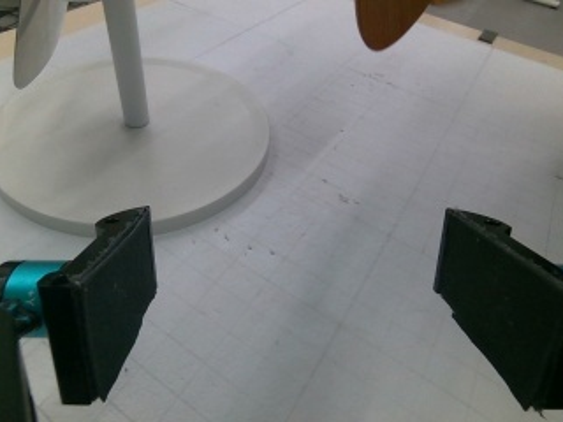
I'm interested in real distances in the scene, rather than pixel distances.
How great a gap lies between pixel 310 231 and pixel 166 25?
323 millimetres

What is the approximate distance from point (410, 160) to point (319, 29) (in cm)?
24.6

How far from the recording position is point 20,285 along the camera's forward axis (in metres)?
0.073

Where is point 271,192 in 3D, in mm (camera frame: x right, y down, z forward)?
(-7, -13, 274)

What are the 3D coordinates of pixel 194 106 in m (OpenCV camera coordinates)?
(-0.073, -0.087, 0.314)

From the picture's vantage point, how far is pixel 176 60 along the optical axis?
359 mm

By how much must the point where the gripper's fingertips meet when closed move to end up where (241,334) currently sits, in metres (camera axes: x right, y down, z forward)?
(-0.024, 0.058, 0.087)

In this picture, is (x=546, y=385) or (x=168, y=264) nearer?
(x=546, y=385)

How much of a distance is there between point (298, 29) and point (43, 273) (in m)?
0.461

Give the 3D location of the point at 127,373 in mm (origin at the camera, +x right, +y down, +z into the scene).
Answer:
(-74, 78, 178)

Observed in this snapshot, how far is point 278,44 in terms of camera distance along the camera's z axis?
0.431 meters

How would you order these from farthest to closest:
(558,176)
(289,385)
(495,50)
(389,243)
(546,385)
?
(495,50), (558,176), (389,243), (289,385), (546,385)

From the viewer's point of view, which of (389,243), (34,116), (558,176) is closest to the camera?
(389,243)

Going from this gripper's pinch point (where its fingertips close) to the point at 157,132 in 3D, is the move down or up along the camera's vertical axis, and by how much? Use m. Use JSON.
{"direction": "up", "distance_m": 0.067}

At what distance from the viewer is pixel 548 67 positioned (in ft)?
1.586

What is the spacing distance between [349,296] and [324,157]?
0.124 metres

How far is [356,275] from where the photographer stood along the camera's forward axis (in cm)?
23.6

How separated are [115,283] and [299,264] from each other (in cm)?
16.6

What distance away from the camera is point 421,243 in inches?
10.30

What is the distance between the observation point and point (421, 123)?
361mm

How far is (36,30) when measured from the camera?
20.1 centimetres

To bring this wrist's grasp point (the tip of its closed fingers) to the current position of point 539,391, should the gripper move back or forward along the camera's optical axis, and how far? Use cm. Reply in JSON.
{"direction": "back", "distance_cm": 4.4}

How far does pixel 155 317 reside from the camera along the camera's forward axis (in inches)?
7.85

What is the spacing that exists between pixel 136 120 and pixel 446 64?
36.1 centimetres

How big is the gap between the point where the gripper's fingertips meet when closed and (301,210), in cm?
15.3

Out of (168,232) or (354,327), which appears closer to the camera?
(354,327)

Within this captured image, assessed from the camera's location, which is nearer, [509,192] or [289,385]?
[289,385]
